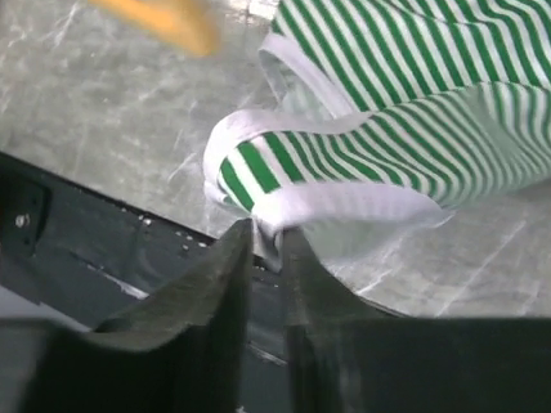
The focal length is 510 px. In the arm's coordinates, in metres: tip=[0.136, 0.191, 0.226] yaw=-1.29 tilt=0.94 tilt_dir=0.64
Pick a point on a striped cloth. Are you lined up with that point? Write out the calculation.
Striped cloth: pixel (476, 18)
Where the gripper would land if lowered straight down: (269, 232)
Error right in the image ~ 0.042 m
Error up in the image ~ 0.102 m
Image right, in the arm's axes = (cos(yaw), sin(yaw)) = (cos(-1.29), sin(-1.29)) = (0.277, -0.961)
Image up, in the arm's axes = (-sin(yaw), cos(yaw)) = (0.961, 0.277)
Move = error right * image right + error up * image up = 0.042 * (0.277, -0.961) + 0.102 * (0.961, 0.277) = (0.110, -0.012) m
New position = tip + move = (0.136, 0.191) + (0.110, -0.012) = (0.246, 0.179) m
Length of the move = sqrt(0.110**2 + (-0.012)**2) = 0.111 m
Lined up (within 0.02 m)? 0.111 >= 0.02, so no
